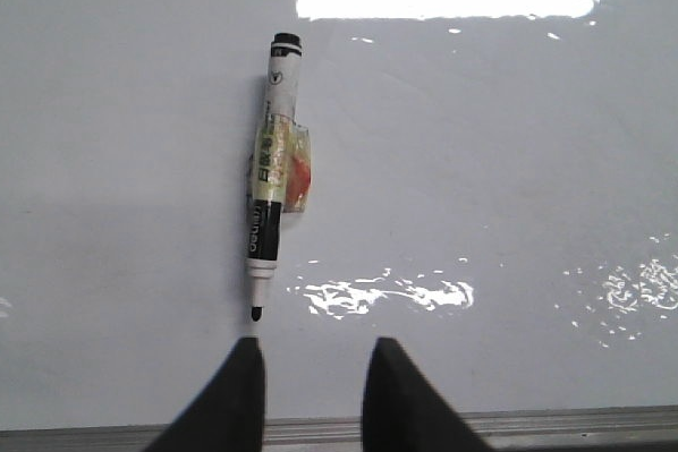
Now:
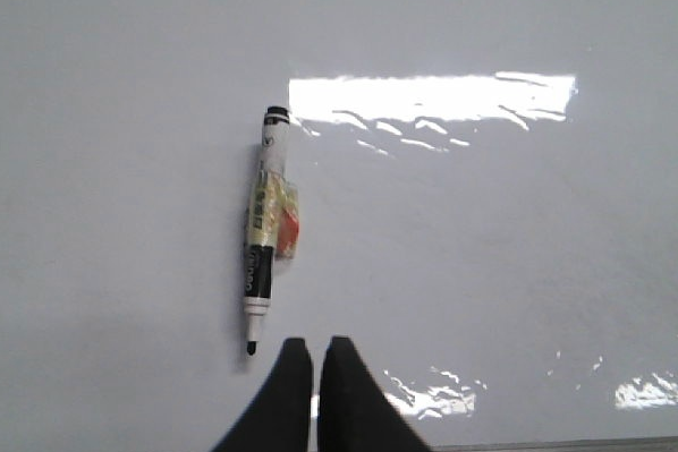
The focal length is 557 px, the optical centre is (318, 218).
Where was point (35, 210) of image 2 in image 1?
[8, 152]
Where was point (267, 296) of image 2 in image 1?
[273, 258]
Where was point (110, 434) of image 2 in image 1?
[106, 400]
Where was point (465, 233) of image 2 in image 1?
[499, 183]
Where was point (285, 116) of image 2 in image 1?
[296, 45]
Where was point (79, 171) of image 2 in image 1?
[56, 107]
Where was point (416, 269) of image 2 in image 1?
[442, 223]
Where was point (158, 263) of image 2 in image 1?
[151, 215]
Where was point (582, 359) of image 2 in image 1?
[618, 322]
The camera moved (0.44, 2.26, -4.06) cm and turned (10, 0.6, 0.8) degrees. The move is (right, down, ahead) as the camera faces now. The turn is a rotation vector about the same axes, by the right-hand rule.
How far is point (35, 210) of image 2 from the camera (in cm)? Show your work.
In image 1: (8, 152)
Lens distortion: small
Corrected for the turn = (8, 152) rotated by (-10, -0.6, -0.8) degrees = (2, 254)
Parallax in y = 254 - 210 = 44 px
Pixels from centre = 254 - 218 = 36 px
Depth = (focal length * move down - pixels from centre * move ahead) / parallax = (557 * 2.26 - 36 * (-4.06)) / 44 = (1258.82 - (-146.16)) / 44 = 1404.98 / 44 = 31.9 cm
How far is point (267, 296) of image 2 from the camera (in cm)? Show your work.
In image 1: (273, 258)
Lens distortion: small
Corrected for the turn = (273, 258) rotated by (-10, -0.6, -0.8) degrees = (267, 359)
Parallax in y = 359 - 296 = 63 px
Pixels from centre = 359 - 218 = 141 px
Depth = (focal length * move down - pixels from centre * move ahead) / parallax = (557 * 2.26 - 141 * (-4.06)) / 63 = (1258.82 - (-572.46)) / 63 = 1831.28 / 63 = 29.1 cm
